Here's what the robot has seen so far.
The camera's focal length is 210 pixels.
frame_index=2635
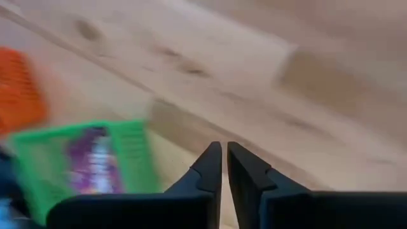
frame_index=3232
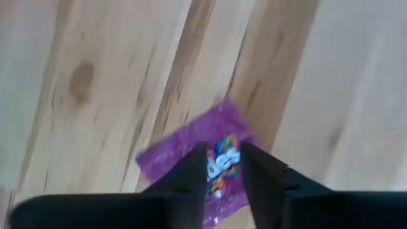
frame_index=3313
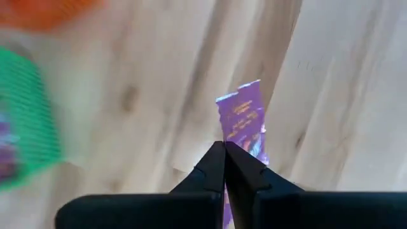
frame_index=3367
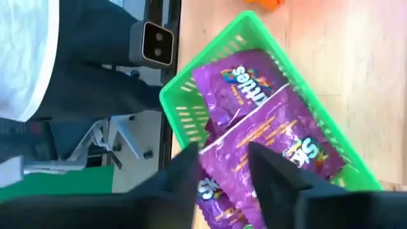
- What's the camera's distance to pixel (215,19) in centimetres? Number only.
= 23.3
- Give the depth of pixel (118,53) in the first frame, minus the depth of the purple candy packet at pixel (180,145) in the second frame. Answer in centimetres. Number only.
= 6.3
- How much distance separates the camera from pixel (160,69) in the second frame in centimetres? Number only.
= 15.4
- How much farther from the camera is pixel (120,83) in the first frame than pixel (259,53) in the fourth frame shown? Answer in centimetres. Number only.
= 4.6
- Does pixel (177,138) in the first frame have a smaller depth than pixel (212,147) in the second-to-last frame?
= no
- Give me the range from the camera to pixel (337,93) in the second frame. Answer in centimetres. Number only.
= 14.6
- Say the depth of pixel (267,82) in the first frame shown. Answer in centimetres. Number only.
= 17.3
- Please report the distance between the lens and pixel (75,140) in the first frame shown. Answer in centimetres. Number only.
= 24.7
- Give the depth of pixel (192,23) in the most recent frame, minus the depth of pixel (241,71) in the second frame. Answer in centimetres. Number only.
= 10.1
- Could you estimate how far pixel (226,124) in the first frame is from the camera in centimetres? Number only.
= 19.5
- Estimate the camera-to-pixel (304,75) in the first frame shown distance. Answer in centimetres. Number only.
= 16.2
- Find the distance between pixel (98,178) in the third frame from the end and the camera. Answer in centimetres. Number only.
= 16.0
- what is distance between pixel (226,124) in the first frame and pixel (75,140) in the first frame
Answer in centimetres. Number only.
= 18.5
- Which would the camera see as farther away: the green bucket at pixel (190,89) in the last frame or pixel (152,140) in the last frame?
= pixel (152,140) in the last frame
